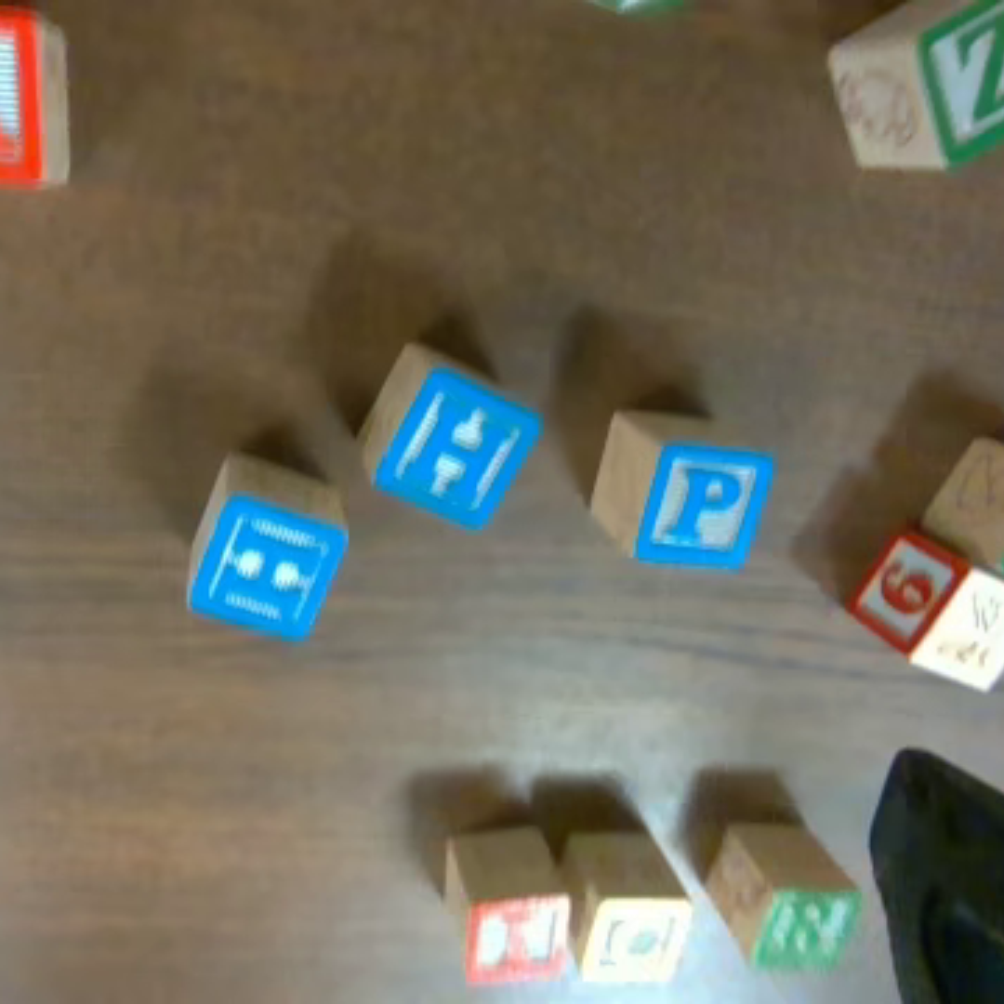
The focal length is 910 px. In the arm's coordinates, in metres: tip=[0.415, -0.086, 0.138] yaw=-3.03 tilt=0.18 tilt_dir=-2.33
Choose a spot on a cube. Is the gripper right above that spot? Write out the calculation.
Cube: pixel (949, 79)
Going straight down, the gripper lands at: (291, 444)
Gap right in the picture ≈ 0.139 m
Gap up in the picture ≈ 0.086 m
Picture right, in the arm's axes = (cos(yaw), sin(yaw)) = (cos(-3.03), sin(-3.03)) = (-0.994, -0.111)
Picture up, in the arm's axes = (-sin(yaw), cos(yaw)) = (0.111, -0.994)
Move = gap right · picture right + gap up · picture up = 0.139 · (-0.994, -0.111) + 0.086 · (0.111, -0.994) = (-0.129, -0.101) m
New position = tip + move = (0.415, -0.086) + (-0.129, -0.101) = (0.286, -0.187) m
Length of the move = √((-0.129)² + (-0.101)²) = 0.164 m
Lined up (within 0.02 m)? 0.164 ≥ 0.02, so no
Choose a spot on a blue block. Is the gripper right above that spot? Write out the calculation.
Blue block: pixel (709, 489)
Going straight down, the gripper lands at: (291, 444)
Gap right in the picture ≈ 0.099 m
Gap up in the picture ≈ -0.005 m
Picture right, in the arm's axes = (cos(yaw), sin(yaw)) = (cos(-3.03), sin(-3.03)) = (-0.994, -0.111)
Picture up, in the arm's axes = (-sin(yaw), cos(yaw)) = (0.111, -0.994)
Move = gap right · picture right + gap up · picture up = 0.099 · (-0.994, -0.111) + (-0.005) · (0.111, -0.994) = (-0.099, -0.006) m
New position = tip + move = (0.415, -0.086) + (-0.099, -0.006) = (0.316, -0.092) m
Length of the move = √((-0.099)² + (-0.006)²) = 0.099 m
Lined up (within 0.02 m)? 0.099 ≥ 0.02, so no
